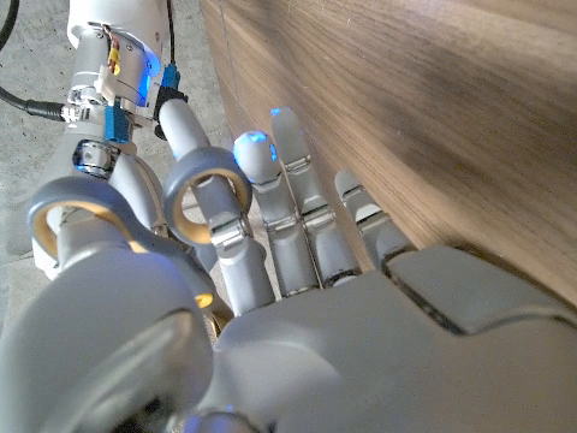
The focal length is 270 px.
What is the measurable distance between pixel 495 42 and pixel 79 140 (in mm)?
267

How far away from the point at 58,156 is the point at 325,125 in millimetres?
256

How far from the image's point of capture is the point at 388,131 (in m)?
0.226

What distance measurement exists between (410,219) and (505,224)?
7.5 centimetres

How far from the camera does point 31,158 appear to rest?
0.713 m

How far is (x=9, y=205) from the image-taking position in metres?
0.754

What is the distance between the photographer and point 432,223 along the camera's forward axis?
217 millimetres

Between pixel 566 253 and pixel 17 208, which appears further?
pixel 17 208

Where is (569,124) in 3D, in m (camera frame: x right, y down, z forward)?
(0.118, -0.036, 0.127)

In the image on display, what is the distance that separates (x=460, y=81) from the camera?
0.161m

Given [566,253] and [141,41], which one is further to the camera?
[141,41]

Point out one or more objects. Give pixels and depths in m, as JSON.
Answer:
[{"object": "table", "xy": [462, 132], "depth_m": 0.171}]

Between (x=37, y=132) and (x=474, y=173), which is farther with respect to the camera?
(x=37, y=132)

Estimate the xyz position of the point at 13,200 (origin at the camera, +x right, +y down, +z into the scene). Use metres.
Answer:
(-0.854, -0.046, 0.754)

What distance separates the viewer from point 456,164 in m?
0.181

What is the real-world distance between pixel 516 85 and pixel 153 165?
0.974m

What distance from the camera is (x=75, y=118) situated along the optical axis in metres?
0.205

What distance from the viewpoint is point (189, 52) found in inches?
29.84
